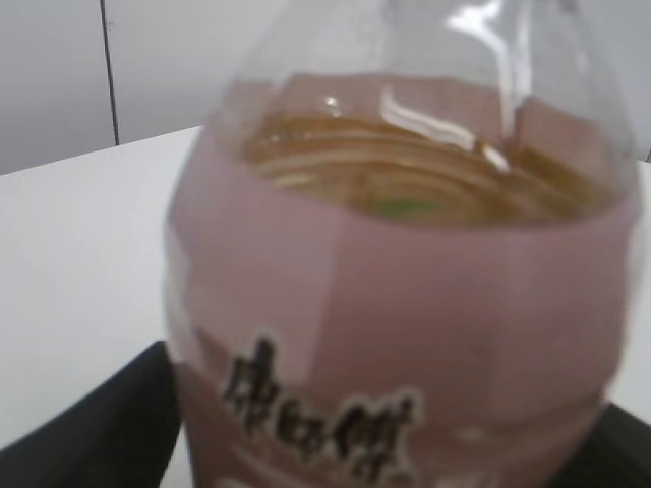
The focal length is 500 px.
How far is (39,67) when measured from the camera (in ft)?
1.217

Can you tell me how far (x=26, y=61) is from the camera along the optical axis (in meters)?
0.364

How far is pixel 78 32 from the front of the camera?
1.230 ft

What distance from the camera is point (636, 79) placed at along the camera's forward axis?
0.500 metres

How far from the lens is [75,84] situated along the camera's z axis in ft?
1.293
